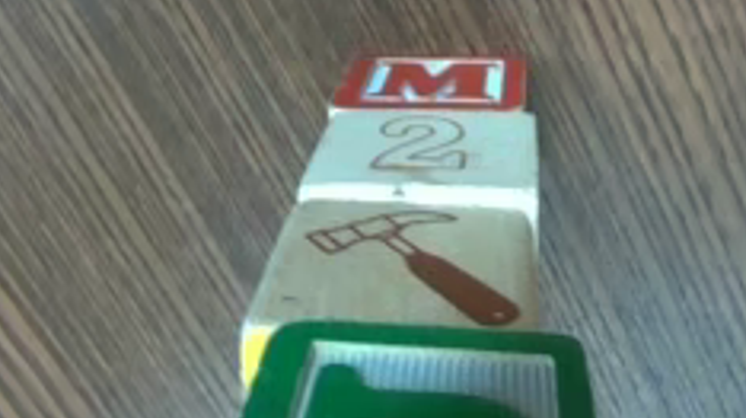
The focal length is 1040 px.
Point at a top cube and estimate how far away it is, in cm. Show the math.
Location: (390, 81)
Endpoints: (345, 82), (524, 82)
Size in the image = 524 - 345 = 179 px
Physical size: about 3.0 cm
Depth = focal length * physical size / size in the image = 1040 * 3.0 / 179 = 17.4 cm
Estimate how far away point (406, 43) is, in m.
0.186
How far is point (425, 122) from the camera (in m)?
0.148
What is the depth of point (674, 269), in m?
0.197
